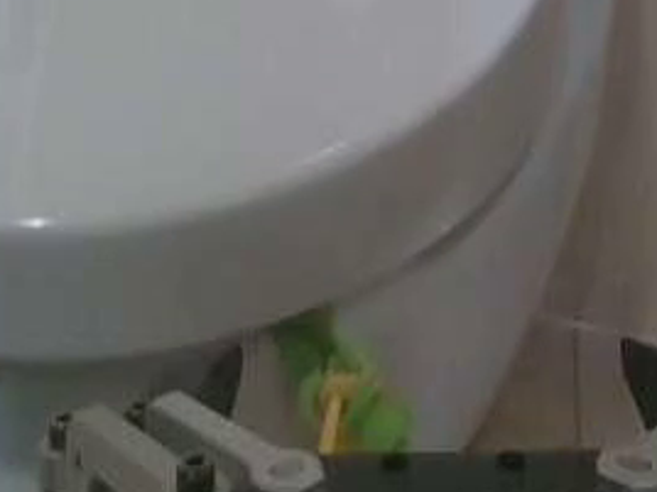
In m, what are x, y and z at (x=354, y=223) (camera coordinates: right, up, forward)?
(0.009, 0.006, 0.261)

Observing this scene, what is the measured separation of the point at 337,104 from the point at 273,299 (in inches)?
2.08

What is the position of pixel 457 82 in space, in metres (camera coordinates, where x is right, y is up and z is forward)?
(0.045, 0.043, 0.270)

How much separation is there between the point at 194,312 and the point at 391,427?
7.1 centimetres

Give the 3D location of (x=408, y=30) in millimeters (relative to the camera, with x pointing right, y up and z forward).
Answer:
(30, 60, 289)

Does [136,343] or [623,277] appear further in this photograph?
[623,277]

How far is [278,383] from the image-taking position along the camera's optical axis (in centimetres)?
27.7

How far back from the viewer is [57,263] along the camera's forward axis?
238mm

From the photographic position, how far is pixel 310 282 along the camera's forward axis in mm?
260

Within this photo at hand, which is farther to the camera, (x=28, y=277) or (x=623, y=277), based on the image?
(x=623, y=277)

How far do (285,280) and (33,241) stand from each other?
2.91 inches

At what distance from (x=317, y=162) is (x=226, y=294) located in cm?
4.1

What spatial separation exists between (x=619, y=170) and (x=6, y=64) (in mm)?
676

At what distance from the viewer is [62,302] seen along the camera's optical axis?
242 mm

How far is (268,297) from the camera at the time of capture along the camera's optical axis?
0.839 ft

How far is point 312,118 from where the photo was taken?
261mm

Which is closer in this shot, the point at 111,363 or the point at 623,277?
the point at 111,363

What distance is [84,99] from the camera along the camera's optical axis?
27.0 cm

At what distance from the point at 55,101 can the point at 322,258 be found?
0.320ft

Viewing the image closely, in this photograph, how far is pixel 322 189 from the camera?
9.89 inches

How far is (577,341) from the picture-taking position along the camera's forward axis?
0.879 metres
